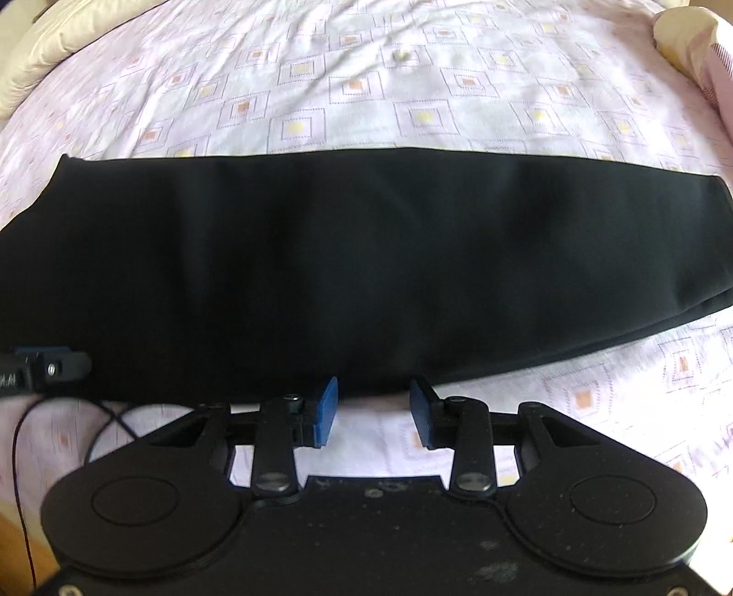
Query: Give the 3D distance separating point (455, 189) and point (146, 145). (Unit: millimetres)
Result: Just about 202 mm.
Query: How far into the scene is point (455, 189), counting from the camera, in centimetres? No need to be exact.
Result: Point (455, 189) sits about 15 cm away.
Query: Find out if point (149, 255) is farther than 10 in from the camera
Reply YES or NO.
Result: NO
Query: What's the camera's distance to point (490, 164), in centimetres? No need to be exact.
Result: 15 cm, roughly.
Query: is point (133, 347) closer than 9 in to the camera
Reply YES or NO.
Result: YES
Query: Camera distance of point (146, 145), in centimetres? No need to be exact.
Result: 18 cm or so.
